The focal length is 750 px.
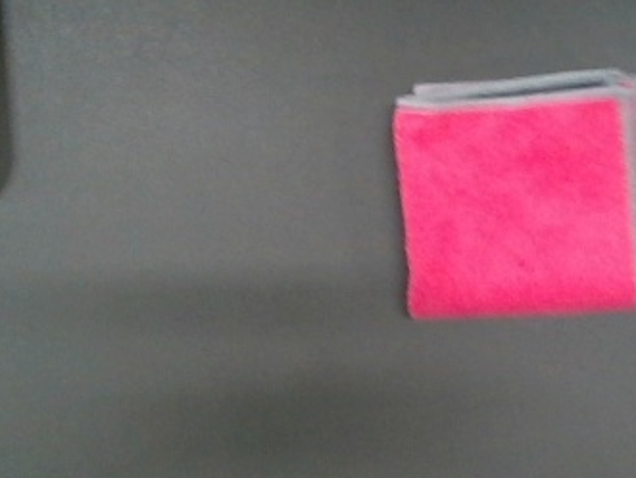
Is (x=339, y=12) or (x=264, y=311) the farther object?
(x=264, y=311)

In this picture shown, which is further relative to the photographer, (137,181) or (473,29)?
(137,181)

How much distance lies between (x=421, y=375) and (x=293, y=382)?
75mm

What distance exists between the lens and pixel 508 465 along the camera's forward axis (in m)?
0.406

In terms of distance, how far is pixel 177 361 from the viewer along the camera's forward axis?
0.447 metres

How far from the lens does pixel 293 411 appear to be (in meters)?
0.433

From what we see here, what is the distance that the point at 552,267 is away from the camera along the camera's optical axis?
36.9cm

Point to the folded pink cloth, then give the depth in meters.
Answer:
[523, 204], 0.369 meters

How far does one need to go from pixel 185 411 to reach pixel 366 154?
189mm

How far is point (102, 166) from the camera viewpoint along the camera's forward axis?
44.1cm

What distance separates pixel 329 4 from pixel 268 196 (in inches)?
4.25

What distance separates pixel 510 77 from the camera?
1.234 ft

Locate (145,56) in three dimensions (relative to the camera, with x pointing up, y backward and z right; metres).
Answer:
(0.101, -0.425, -0.095)

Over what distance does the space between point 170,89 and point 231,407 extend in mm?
186

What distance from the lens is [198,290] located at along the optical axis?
0.437m

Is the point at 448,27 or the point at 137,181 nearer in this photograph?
the point at 448,27

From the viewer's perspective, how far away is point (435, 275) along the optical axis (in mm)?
385

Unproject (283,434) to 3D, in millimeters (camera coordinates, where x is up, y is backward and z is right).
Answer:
(-115, -437, -20)
